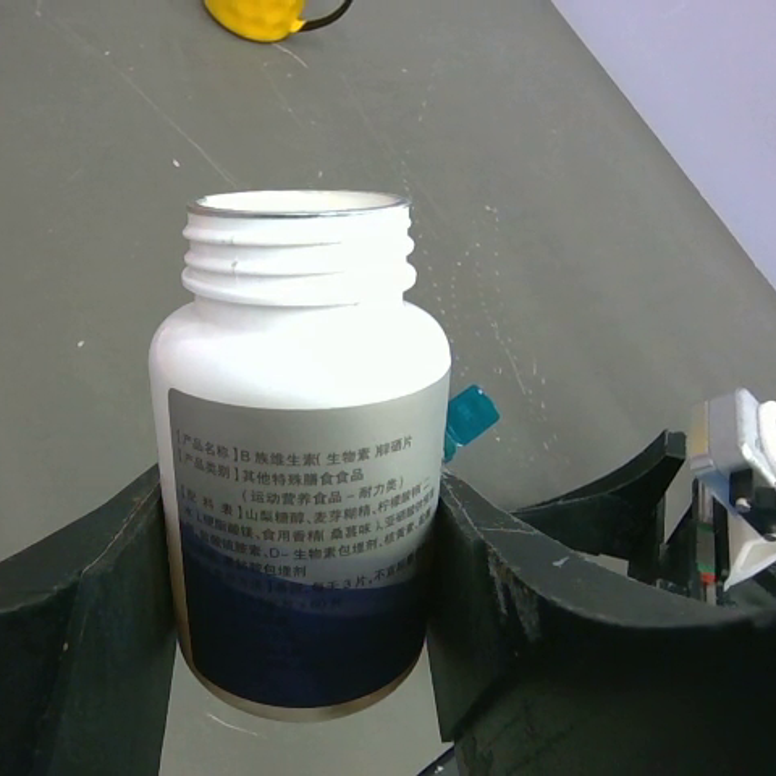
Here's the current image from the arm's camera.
The white bottle measures forty-six millimetres across.
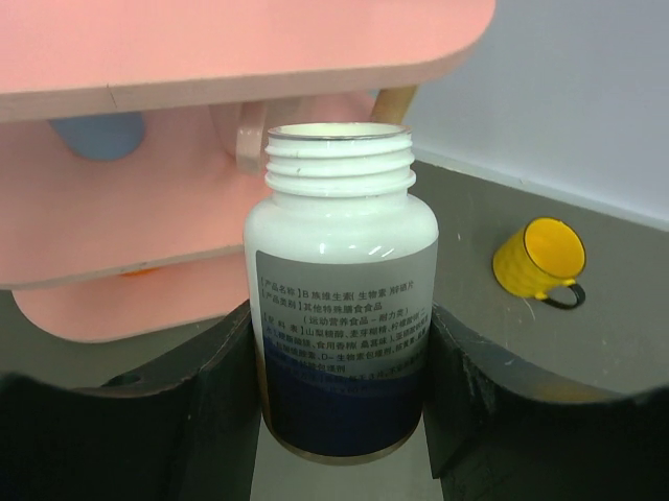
The bottle @ x=340, y=244 measures forty-six millimetres across.
